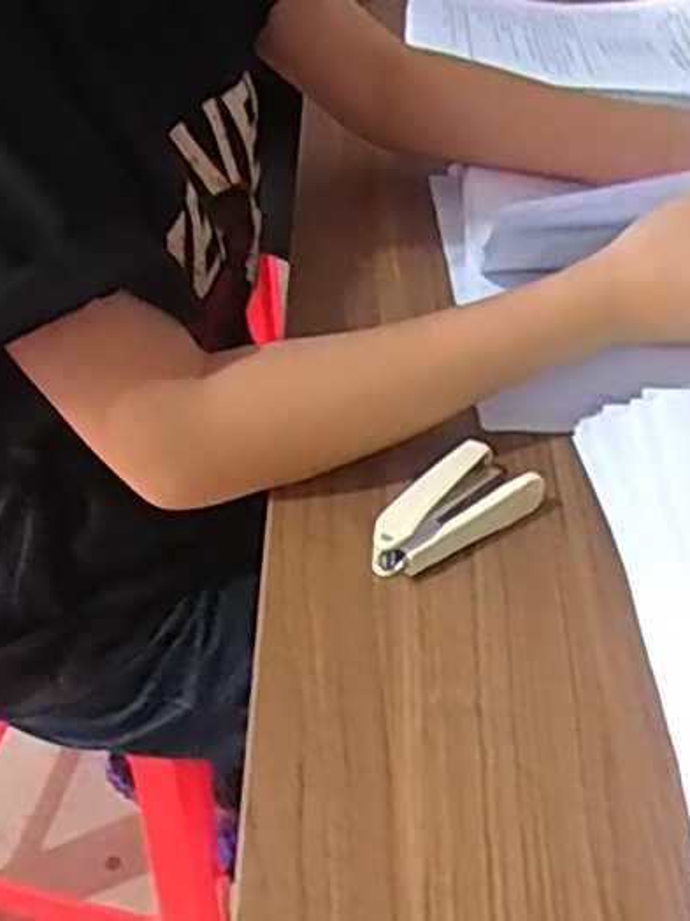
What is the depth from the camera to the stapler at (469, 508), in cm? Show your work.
Edge pixels: (371, 569), (541, 475)
Actual size parallel to the image plane: about 9.0 cm
Size in the image = sqrt((541 - 371)^2 + (569 - 475)^2) = 194 px
Focal length: about 1020 px
Distance from the camera = focal length * actual size / size in the image = 1020 * 9.0 / 194 = 47.3 cm
